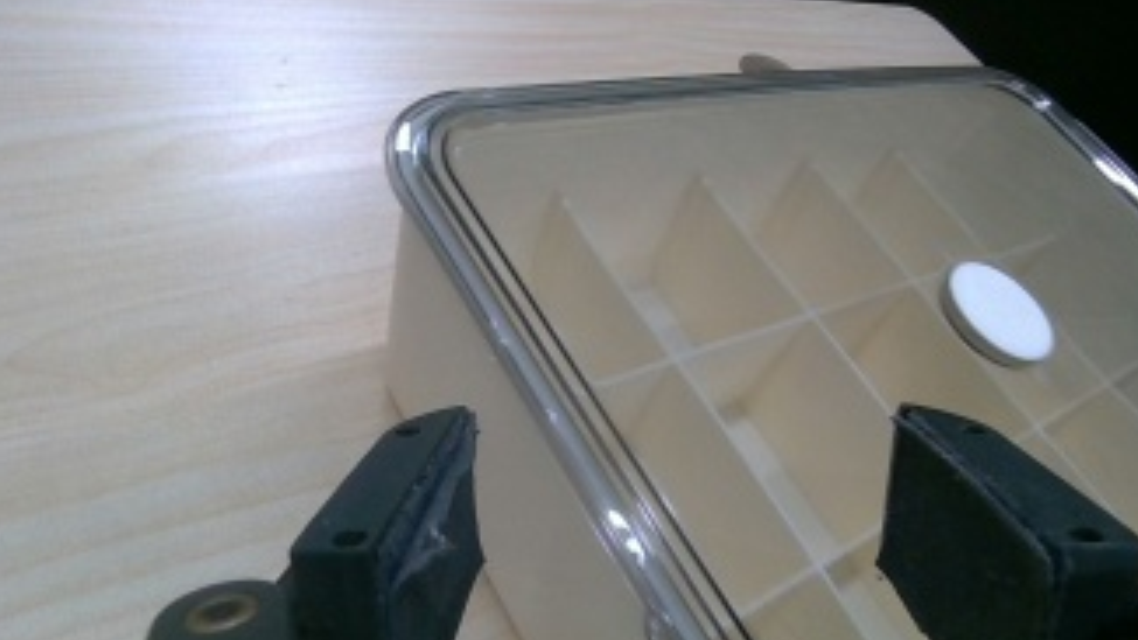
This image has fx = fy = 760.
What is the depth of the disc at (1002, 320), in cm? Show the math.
Real span ≈ 3.6 cm
Edge pixels: (951, 270), (1043, 361)
Apparent span = √((1043 - 951)² + (361 - 270)²) = 129 px
Distance from the camera = focal length · real span / apparent span = 760 · 3.6 / 129 = 21.2 cm
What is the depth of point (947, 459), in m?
0.085
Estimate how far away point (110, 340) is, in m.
0.201
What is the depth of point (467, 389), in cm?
17.3
